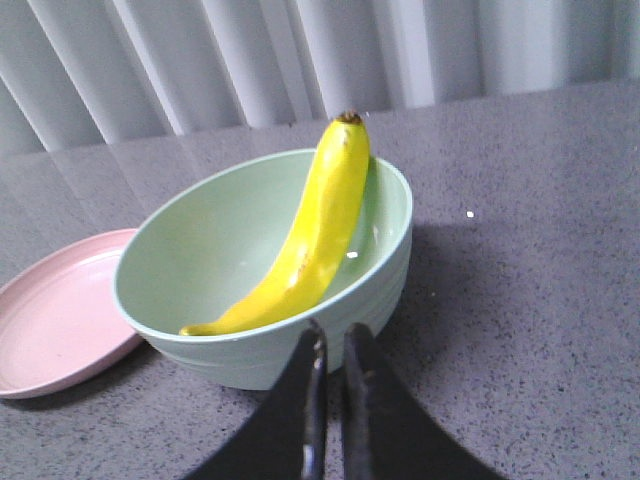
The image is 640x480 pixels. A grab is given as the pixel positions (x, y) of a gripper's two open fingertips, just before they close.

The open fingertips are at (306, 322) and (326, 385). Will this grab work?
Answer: Yes

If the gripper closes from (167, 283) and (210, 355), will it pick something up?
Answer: No

